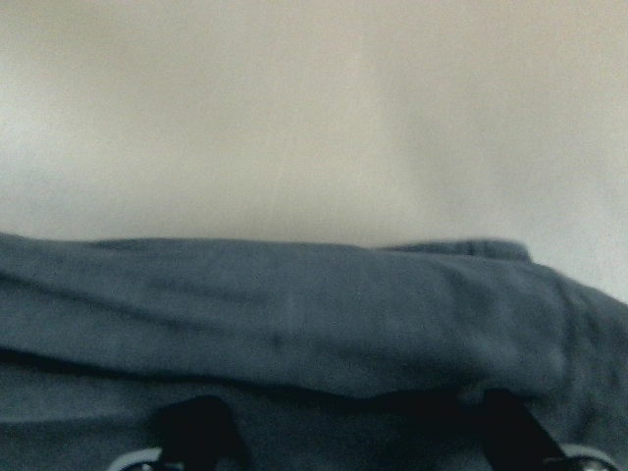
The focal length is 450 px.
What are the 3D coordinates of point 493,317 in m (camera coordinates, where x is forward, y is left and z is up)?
(0.165, -0.065, -0.030)

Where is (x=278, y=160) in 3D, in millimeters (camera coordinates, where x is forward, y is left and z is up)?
(203, 17, 33)

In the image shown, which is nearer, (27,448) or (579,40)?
(27,448)

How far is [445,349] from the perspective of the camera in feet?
0.51

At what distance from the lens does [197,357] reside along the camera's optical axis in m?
0.16

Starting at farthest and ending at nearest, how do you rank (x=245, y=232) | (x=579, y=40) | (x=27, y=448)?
(x=579, y=40)
(x=245, y=232)
(x=27, y=448)

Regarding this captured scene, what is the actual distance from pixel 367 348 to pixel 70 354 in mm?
102

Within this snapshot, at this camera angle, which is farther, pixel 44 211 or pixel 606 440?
pixel 44 211

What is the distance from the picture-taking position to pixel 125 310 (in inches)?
6.30

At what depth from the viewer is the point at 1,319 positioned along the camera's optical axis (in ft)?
0.52

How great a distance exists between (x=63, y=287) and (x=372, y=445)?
0.404 feet

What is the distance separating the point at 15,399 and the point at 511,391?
0.552 feet

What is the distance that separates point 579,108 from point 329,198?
0.13 meters

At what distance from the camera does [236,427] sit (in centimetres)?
15.4

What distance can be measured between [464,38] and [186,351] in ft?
0.66

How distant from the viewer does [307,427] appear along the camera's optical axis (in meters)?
0.16

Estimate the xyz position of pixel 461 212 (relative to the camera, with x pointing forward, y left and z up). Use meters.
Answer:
(0.196, -0.063, 0.009)

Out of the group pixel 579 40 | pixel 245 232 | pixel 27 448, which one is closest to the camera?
pixel 27 448

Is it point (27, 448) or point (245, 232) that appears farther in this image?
point (245, 232)

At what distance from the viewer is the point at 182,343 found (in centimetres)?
15.8

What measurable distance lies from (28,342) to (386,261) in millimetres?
129

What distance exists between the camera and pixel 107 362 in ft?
0.51

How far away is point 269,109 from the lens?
0.697 ft
